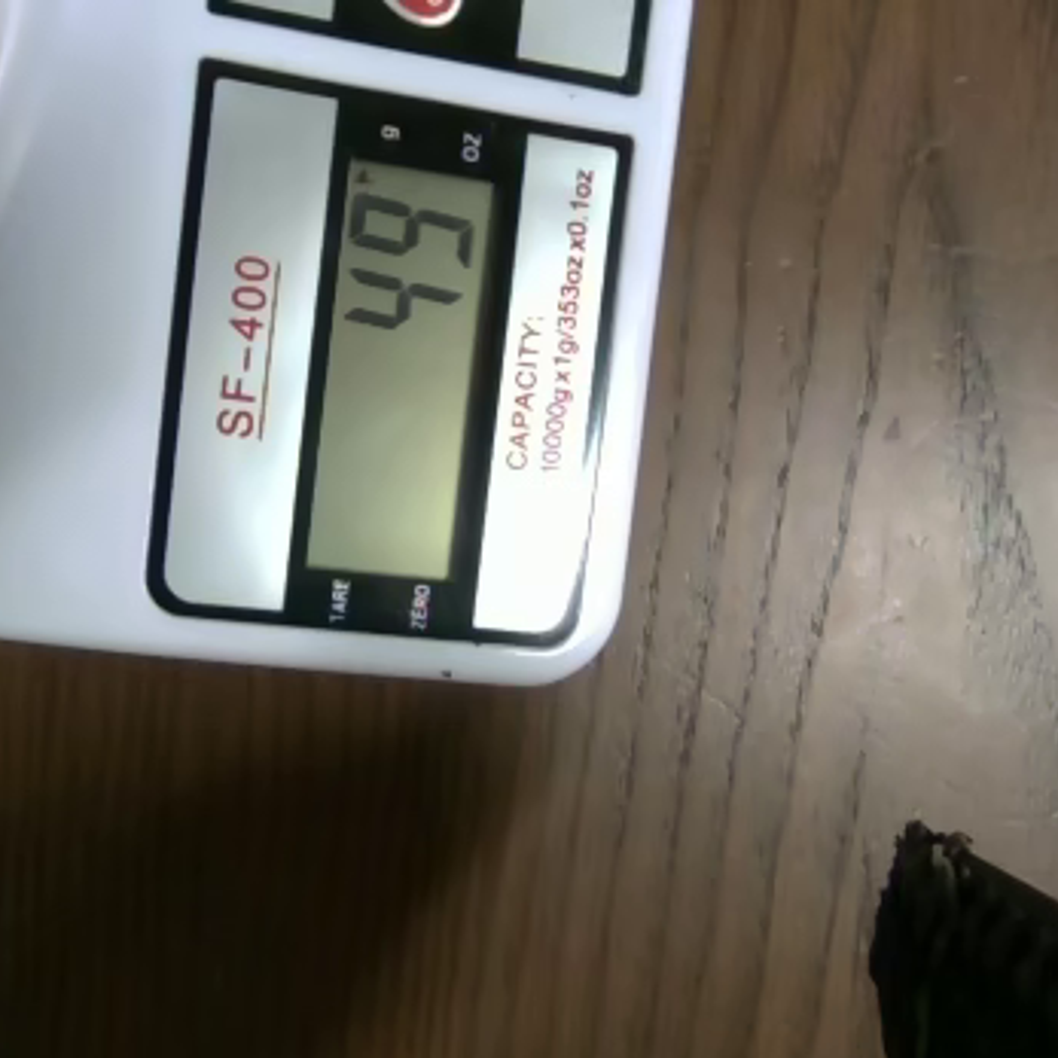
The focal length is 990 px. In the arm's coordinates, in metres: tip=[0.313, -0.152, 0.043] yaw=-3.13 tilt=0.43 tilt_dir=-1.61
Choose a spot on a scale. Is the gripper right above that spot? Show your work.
Scale: at (56, 321)
Where the gripper would land: (409, 766)
Gap right in the picture: about -0.043 m
Gap up in the picture: about 0.061 m
Picture right, in the arm's axes = (cos(yaw), sin(yaw)) = (cos(-3.13), sin(-3.13)) = (-1.000, -0.012)
Picture up, in the arm's axes = (-sin(yaw), cos(yaw)) = (0.012, -1.000)
Move = gap right * picture right + gap up * picture up = -0.043 * (-1.000, -0.012) + 0.061 * (0.012, -1.000) = (0.044, -0.060) m
New position = tip + move = (0.313, -0.152) + (0.044, -0.060) = (0.357, -0.212) m
Length of the move = sqrt(0.044^2 + (-0.060)^2) = 0.074 m
Lined up (within 0.02 m)? 0.074 >= 0.02, so no
